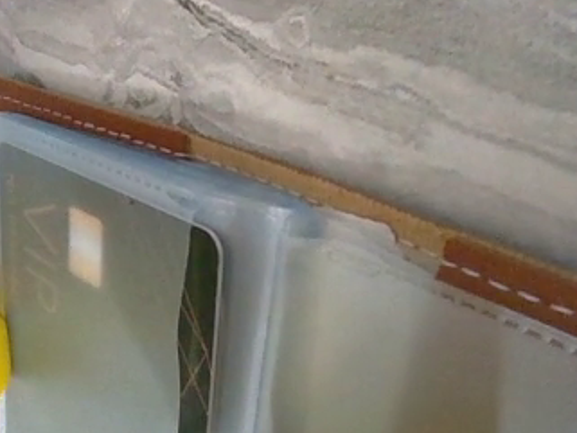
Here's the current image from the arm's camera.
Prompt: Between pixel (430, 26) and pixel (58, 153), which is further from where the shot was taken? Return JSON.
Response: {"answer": "pixel (58, 153)"}

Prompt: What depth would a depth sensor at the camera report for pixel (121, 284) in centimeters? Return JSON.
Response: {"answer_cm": 10.3}

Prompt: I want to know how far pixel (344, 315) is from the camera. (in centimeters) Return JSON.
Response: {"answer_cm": 8.5}

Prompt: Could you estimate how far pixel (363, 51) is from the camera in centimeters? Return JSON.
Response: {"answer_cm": 8.1}

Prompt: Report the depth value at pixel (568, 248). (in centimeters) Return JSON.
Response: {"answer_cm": 7.1}

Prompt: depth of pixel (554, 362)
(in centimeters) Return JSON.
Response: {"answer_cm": 7.0}

